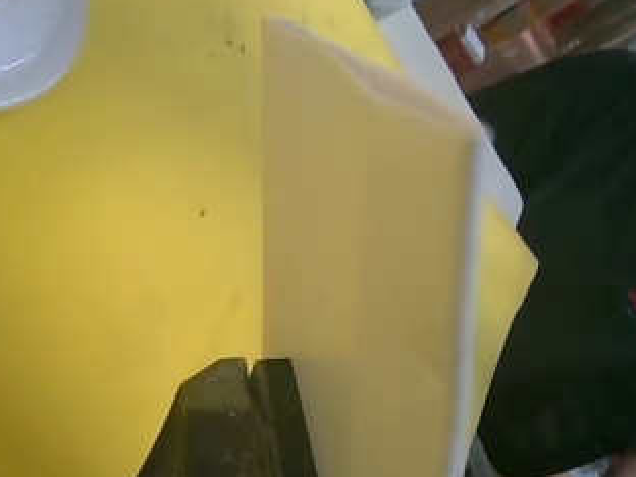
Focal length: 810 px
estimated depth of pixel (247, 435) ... 6.6 centimeters
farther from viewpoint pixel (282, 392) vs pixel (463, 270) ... Pixel (282, 392)
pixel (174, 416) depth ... 7.2 centimeters
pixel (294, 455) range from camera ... 6.5 centimeters
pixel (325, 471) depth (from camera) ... 6.1 centimeters
